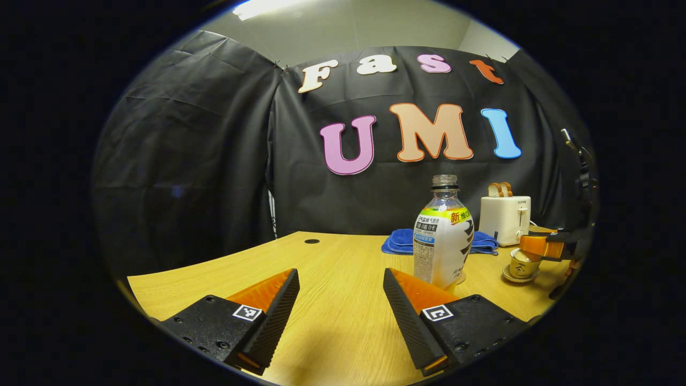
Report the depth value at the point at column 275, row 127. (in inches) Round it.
38

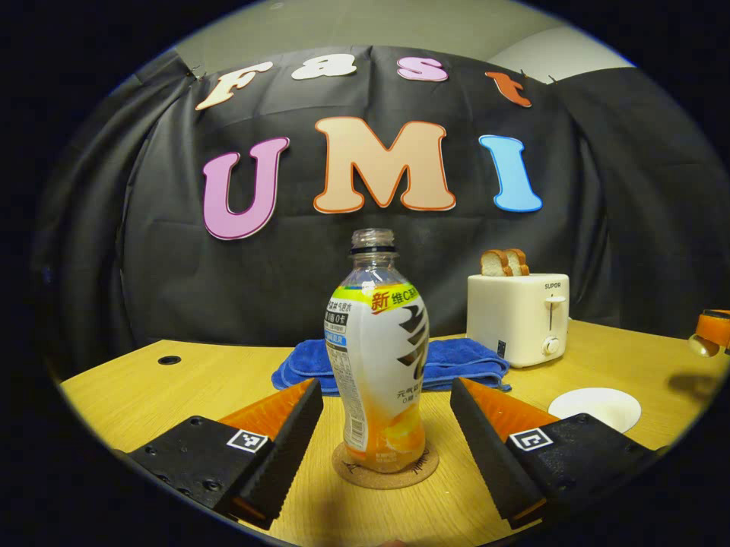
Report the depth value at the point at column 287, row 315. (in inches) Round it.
23

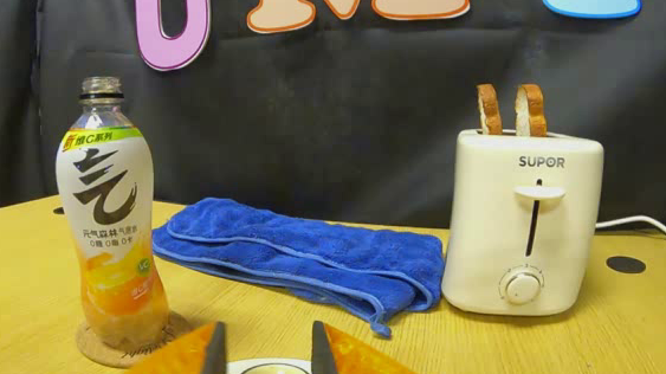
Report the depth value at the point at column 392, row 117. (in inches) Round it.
24

